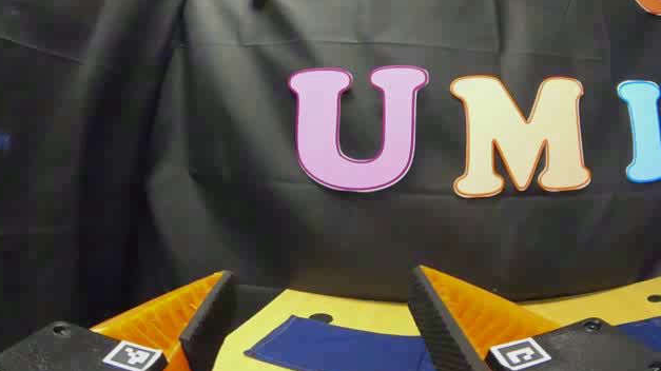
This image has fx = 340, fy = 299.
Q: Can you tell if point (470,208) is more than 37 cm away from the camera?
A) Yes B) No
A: A)
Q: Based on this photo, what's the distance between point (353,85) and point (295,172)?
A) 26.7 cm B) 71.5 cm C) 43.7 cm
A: A)
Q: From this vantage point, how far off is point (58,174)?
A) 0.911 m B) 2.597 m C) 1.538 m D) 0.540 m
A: D)
